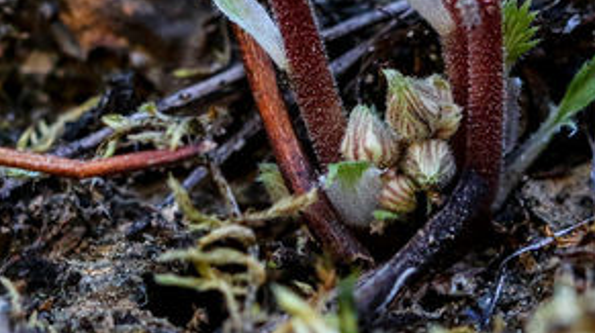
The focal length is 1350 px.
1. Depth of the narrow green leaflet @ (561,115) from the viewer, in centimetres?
11.0 cm.
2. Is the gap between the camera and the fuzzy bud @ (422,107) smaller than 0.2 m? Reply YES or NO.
YES.
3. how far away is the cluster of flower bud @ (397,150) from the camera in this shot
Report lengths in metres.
0.107 m.
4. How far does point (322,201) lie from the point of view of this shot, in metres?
0.109 m.
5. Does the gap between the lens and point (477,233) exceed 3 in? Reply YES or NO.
YES.
